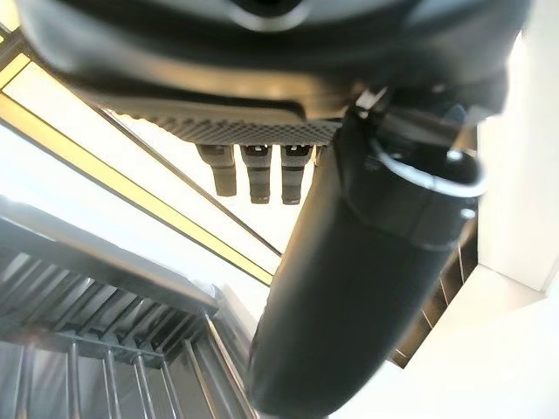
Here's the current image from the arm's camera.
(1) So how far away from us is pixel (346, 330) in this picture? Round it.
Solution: 7 centimeters
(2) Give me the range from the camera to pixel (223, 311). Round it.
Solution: 32 centimeters
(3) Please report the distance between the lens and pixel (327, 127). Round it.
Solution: 6 centimeters
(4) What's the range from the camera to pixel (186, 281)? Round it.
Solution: 31 centimeters
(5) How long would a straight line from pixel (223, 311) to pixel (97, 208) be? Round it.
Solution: 18 centimeters
